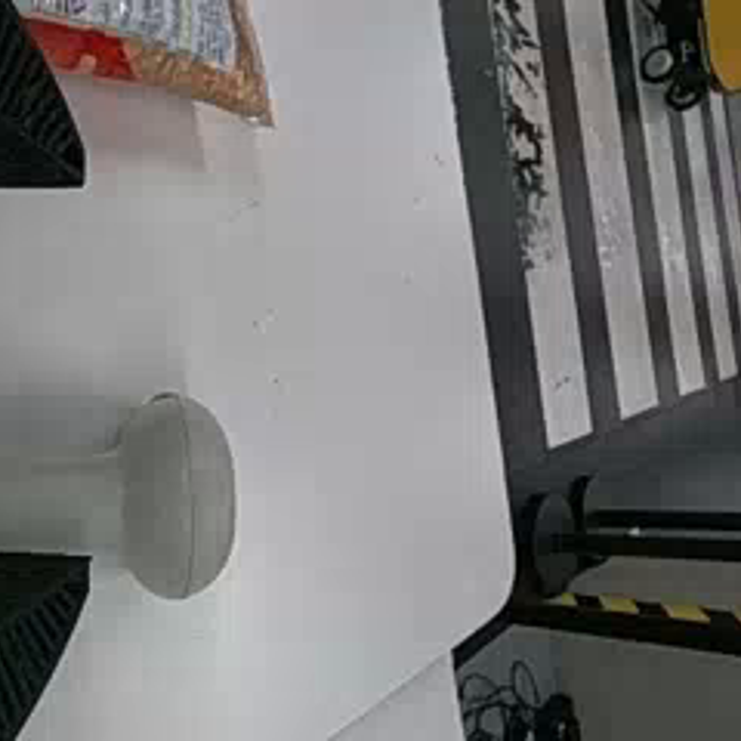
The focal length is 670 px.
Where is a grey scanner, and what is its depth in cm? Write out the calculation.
Location: (180, 495)
Edge pixels: (175, 393), (181, 597)
Apparent size = sqrt((181 - 175)**2 + (597 - 393)**2) = 204 px
Physical size ~ 6.3 cm
Distance = focal length * physical size / apparent size = 670 * 6.3 / 204 = 20.7 cm
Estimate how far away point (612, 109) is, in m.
3.183
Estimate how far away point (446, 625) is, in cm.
41.9
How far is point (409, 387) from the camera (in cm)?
41.6
